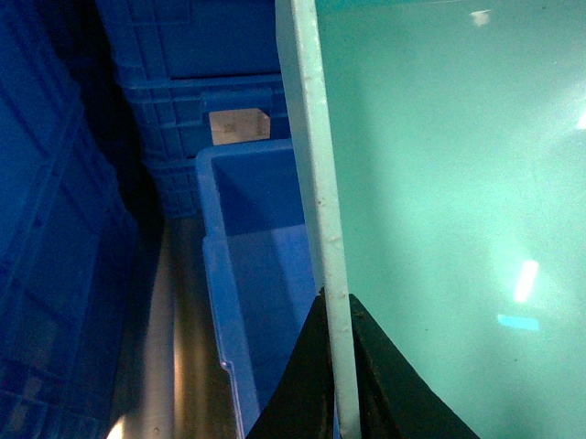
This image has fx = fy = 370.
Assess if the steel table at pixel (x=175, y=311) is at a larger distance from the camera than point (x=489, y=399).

yes

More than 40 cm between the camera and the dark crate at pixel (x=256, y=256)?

yes

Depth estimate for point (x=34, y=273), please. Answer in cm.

It's 36.5 cm away.

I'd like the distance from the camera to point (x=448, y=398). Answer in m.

0.163 m from the camera.

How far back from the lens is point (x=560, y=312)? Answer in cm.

I'd say 17.4 cm.

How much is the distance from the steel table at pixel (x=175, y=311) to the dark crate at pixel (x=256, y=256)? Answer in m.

Straight line: 0.210 m.

